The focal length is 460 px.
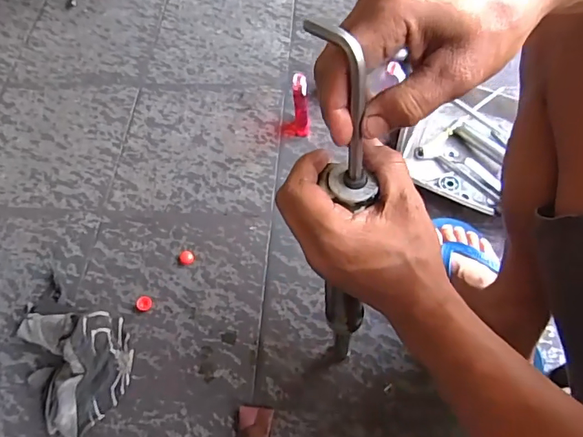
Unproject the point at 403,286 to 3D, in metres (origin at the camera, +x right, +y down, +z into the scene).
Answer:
(0.072, 0.044, 0.299)

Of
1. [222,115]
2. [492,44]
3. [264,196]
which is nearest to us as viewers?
[492,44]

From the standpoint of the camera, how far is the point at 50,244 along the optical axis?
0.779 m

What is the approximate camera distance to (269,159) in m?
0.835

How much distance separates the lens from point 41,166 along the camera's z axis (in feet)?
2.802

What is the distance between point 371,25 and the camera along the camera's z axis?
0.774ft

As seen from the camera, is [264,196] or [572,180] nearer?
[572,180]

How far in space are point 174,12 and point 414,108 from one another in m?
0.935

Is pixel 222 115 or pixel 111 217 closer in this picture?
pixel 111 217

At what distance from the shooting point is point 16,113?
923mm

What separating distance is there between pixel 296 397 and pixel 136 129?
1.874ft

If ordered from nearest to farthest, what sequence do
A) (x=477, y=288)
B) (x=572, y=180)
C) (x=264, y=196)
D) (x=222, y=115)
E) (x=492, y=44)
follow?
(x=492, y=44) < (x=572, y=180) < (x=477, y=288) < (x=264, y=196) < (x=222, y=115)

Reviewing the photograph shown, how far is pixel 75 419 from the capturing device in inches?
24.58

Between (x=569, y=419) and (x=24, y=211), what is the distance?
83.9 cm

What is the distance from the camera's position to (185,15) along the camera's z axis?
3.362 ft

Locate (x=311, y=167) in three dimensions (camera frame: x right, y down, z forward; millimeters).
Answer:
(13, -34, 306)

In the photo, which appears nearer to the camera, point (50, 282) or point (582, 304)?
point (582, 304)

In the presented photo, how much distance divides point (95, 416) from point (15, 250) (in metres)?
0.323

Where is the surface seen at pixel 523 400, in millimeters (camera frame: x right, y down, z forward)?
(141, 110, 280)

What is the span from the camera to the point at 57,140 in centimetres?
88.2

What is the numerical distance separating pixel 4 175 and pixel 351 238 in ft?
2.630

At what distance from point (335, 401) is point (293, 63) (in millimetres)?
644

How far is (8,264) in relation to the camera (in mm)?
765
